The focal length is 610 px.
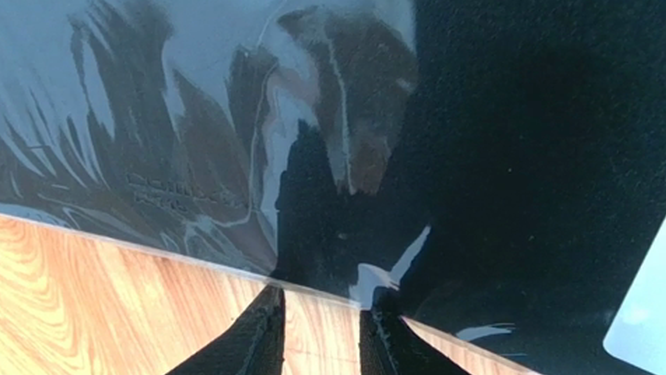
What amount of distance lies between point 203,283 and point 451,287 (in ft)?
0.232

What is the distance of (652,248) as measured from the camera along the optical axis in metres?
0.101

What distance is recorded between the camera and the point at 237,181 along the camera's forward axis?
128 mm

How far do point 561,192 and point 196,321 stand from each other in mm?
115

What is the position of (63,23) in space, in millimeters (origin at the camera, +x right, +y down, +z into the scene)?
(-51, -31, 115)

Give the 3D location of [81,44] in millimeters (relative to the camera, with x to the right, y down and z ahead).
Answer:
(-49, -28, 117)

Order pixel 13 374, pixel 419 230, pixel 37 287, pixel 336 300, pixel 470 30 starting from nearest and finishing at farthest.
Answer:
pixel 470 30 < pixel 419 230 < pixel 336 300 < pixel 37 287 < pixel 13 374

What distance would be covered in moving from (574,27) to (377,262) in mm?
64

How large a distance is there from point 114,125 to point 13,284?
0.301 feet

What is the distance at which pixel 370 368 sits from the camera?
12.1 cm

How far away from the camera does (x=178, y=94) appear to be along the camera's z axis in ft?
0.385

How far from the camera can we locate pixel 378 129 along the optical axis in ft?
0.349

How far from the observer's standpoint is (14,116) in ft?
0.450

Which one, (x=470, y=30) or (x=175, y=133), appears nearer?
(x=470, y=30)

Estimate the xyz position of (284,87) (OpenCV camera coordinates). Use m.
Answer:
(-0.009, -0.018, 0.108)

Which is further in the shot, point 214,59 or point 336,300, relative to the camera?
point 336,300

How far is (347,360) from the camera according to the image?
0.168m

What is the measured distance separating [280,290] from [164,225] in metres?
0.033

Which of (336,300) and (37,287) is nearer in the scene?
(336,300)

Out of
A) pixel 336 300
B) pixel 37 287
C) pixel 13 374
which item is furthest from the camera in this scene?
pixel 13 374

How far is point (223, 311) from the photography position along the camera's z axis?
0.554 feet

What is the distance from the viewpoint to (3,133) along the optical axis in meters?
0.142
